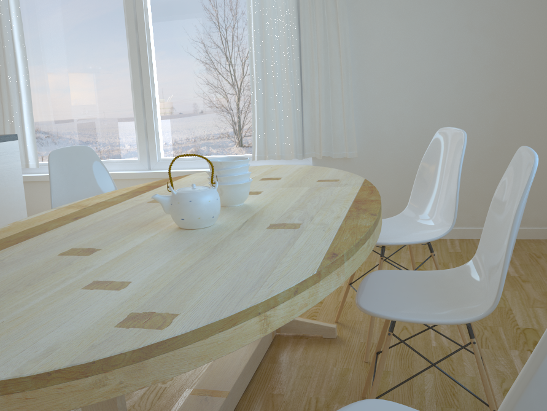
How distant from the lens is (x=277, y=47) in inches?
150

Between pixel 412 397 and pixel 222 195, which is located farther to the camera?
pixel 412 397

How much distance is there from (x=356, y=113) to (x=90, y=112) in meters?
2.22

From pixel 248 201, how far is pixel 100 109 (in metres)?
3.01

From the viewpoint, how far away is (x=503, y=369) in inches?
83.6

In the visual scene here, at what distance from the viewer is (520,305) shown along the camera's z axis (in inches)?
106

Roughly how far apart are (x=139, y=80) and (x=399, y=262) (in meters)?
2.45

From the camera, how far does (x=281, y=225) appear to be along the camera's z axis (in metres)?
1.52

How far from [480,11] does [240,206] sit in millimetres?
2604

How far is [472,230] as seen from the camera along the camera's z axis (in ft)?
12.6

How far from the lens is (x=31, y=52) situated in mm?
4515

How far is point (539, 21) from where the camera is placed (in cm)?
345

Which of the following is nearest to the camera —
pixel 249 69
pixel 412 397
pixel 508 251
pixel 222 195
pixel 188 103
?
pixel 508 251

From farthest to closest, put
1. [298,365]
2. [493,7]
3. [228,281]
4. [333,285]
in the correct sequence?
1. [493,7]
2. [298,365]
3. [333,285]
4. [228,281]

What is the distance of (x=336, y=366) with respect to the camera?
2229mm

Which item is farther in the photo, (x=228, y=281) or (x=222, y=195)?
(x=222, y=195)

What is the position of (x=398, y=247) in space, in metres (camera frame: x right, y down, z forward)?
(0.85, 0.29, 3.75)

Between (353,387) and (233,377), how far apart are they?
0.45 meters

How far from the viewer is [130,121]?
442cm

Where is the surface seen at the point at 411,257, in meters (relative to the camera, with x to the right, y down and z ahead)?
(0.64, 0.24, 2.58)

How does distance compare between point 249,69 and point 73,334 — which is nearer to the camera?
point 73,334

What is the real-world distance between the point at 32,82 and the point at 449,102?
3.40 m

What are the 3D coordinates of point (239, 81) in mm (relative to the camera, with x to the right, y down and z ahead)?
(-265, -954, 4125)
